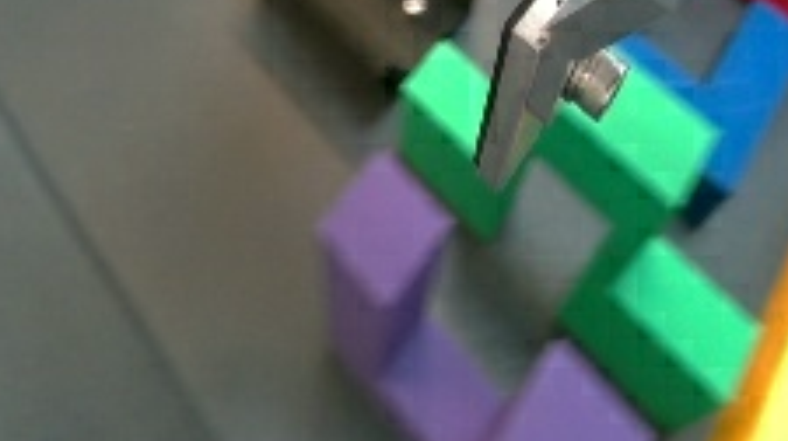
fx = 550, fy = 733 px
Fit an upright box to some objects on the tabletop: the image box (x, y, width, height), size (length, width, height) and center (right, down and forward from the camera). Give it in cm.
purple block: [319, 154, 133, 224]; [3.4, 3.2, 10.0]; [-0.6, 1.6, 21.9] cm

